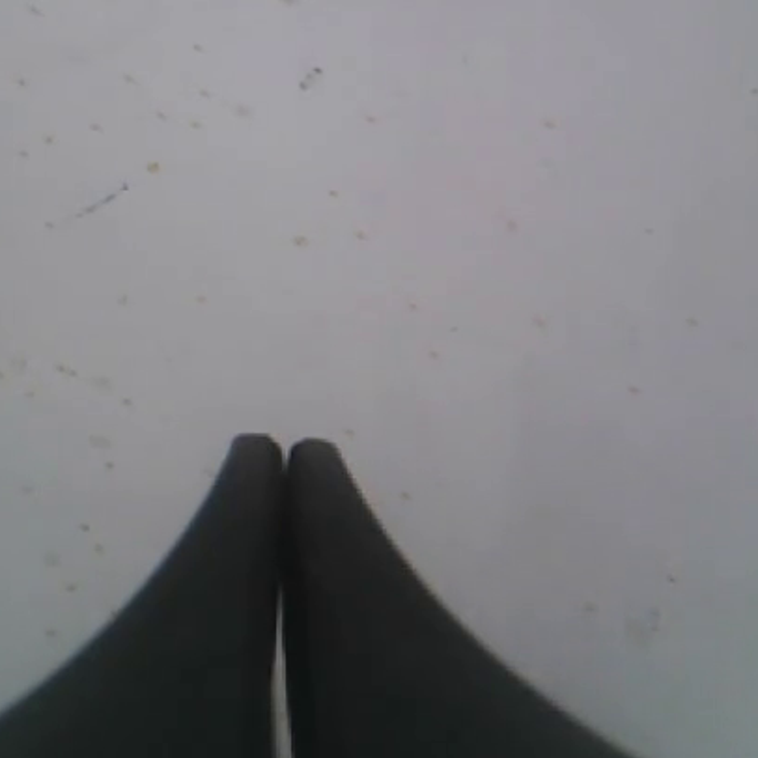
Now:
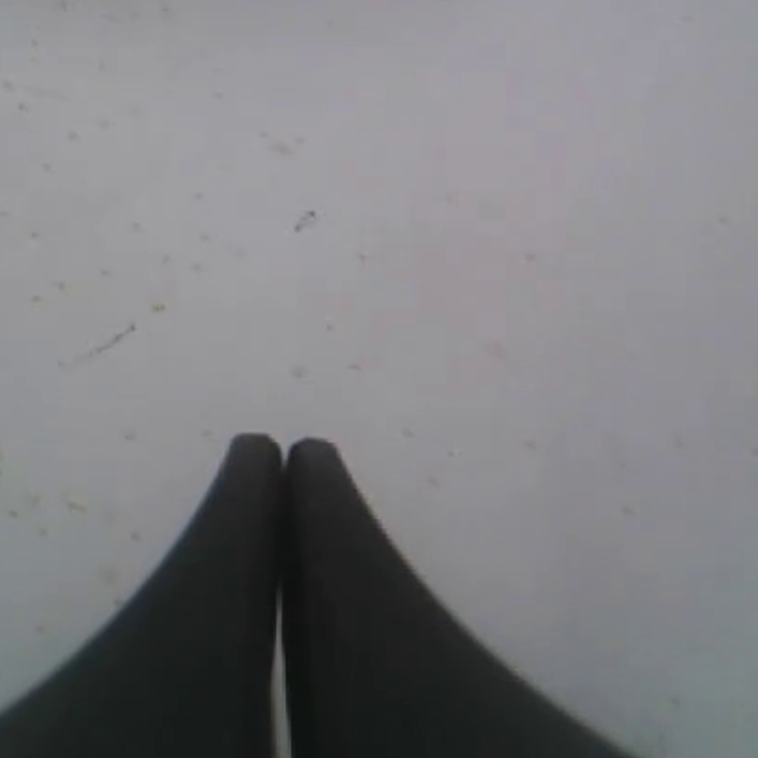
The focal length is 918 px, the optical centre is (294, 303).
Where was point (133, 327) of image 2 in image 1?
[126, 187]
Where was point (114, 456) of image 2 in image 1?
[106, 321]
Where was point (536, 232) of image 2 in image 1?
[557, 98]
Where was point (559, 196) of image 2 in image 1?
[583, 61]
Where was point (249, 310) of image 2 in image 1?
[249, 173]
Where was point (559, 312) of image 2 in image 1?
[576, 185]
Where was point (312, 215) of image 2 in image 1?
[319, 73]
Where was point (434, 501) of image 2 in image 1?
[436, 375]
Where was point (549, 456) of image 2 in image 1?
[557, 333]
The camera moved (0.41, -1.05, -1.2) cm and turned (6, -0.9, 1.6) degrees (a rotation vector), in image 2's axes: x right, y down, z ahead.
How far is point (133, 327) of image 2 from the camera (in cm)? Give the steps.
In image 1: (126, 187)
Lens distortion: small
With the camera's turn undone = (126, 187) rotated by (-6, 0.9, -1.6) degrees = (140, 288)
Shift in y = 288 - 327 = -39 px
Pixels from centre = 288 - 303 = -15 px
Depth = (focal length * move down - pixels from centre * move ahead) / shift = (918 * (-1.05) - (-15) * (-1.2)) / (-39) = (-963.9 - 18) / (-39) = -981.9 / (-39) = 25.2 cm
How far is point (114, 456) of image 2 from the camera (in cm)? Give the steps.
In image 1: (106, 321)
Lens distortion: small
With the camera's turn undone = (106, 321) rotated by (-6, 0.9, -1.6) degrees = (121, 423)
Shift in y = 423 - 456 = -33 px
Pixels from centre = 423 - 303 = 120 px
Depth = (focal length * move down - pixels from centre * move ahead) / shift = (918 * (-1.05) - 120 * (-1.2)) / (-33) = (-963.9 - (-144)) / (-33) = -819.9 / (-33) = 24.8 cm
